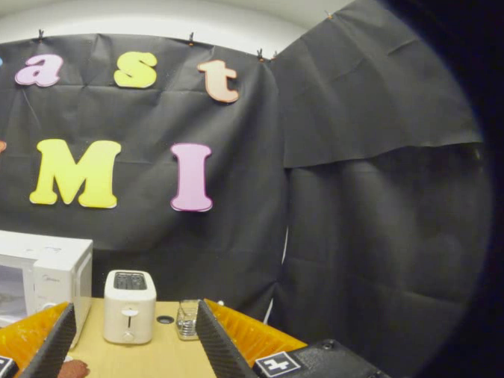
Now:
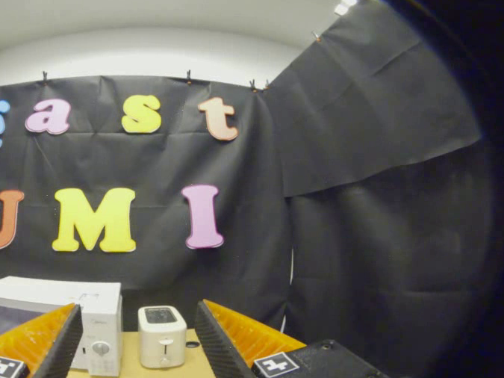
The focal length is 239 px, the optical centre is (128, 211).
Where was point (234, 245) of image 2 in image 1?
[224, 212]
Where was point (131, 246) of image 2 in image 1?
[112, 202]
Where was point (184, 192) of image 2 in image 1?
[173, 149]
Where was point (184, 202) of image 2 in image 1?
[173, 159]
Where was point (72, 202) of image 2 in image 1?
[53, 153]
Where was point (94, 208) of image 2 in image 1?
[76, 160]
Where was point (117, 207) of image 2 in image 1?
[100, 160]
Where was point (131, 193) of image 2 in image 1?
[117, 147]
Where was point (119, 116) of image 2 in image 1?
[112, 70]
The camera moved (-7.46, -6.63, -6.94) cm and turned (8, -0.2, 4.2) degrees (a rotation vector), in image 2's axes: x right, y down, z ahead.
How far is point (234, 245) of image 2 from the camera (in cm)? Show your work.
In image 1: (224, 212)
Lens distortion: too large to triangulate
Estimated depth ≈ 99.9 cm
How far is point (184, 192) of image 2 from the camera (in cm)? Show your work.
In image 1: (173, 149)
Lens distortion: too large to triangulate
Estimated depth ≈ 103.0 cm
